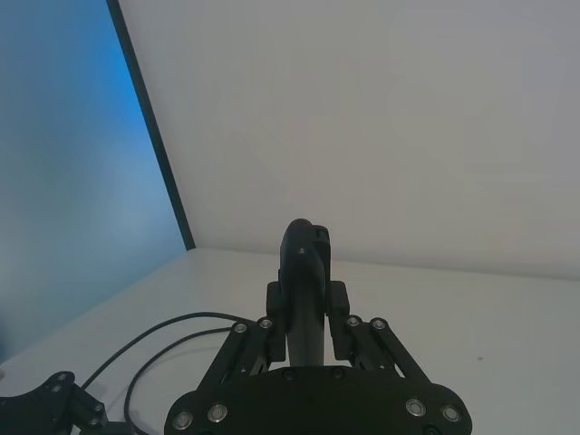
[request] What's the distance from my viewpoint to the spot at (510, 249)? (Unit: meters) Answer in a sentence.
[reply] Relative to the camera, the spot at (510, 249) sits at a depth of 0.535 meters.
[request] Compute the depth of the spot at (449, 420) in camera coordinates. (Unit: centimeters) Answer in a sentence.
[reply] From the viewpoint of this photo, the spot at (449, 420) is 9.6 centimeters away.
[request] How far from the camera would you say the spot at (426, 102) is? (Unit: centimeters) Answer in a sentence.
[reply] From the lens, the spot at (426, 102) is about 50.7 centimeters away.
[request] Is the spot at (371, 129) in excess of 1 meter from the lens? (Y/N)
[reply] N
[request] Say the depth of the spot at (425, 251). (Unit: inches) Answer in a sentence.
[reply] From where the picture was taken, the spot at (425, 251) is about 23.8 inches away.
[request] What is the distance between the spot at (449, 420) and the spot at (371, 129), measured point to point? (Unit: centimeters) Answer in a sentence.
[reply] Taking depth into account, the spot at (449, 420) and the spot at (371, 129) are 51.2 centimeters apart.
